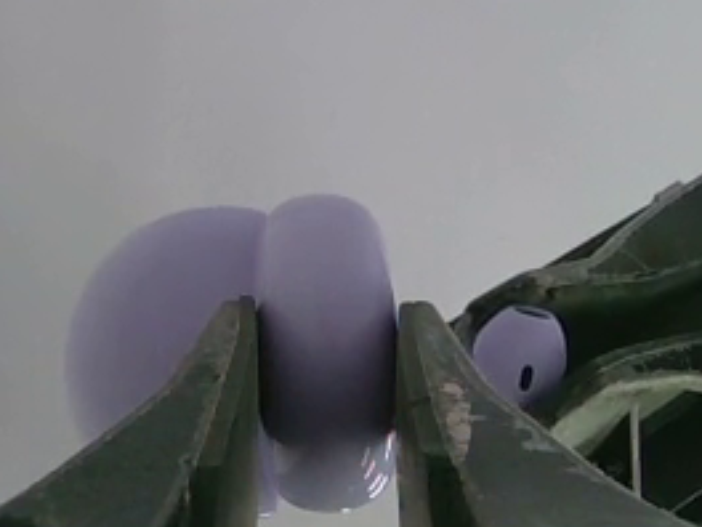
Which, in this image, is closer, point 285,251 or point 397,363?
point 397,363

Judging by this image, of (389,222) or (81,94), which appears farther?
(389,222)

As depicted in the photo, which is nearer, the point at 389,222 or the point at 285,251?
the point at 285,251

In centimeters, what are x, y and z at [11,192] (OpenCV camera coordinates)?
(-24.1, -5.1, 73.3)

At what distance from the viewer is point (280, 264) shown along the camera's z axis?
14.6 centimetres

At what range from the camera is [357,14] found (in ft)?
2.46

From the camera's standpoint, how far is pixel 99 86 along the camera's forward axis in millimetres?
723

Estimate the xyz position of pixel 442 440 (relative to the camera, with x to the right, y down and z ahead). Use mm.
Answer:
(8, 16, 94)

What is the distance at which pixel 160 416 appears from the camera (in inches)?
3.94

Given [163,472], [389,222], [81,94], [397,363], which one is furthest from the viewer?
[389,222]

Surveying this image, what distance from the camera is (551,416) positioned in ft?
0.56

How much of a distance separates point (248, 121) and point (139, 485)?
2.250ft

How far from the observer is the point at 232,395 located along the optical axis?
107 millimetres

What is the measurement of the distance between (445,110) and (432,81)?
2.6cm

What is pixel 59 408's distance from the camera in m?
0.80

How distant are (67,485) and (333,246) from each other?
68 millimetres

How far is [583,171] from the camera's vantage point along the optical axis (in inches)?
32.97

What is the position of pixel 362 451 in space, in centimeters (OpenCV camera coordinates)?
(0.2, 2.6, 14.6)

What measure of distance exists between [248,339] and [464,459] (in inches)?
1.66

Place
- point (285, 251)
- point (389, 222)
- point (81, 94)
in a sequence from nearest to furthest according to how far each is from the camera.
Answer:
point (285, 251)
point (81, 94)
point (389, 222)

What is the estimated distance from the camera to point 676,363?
0.20m

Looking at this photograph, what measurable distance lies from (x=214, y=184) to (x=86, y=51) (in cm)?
13.3

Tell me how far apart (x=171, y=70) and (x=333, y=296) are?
24.37 inches
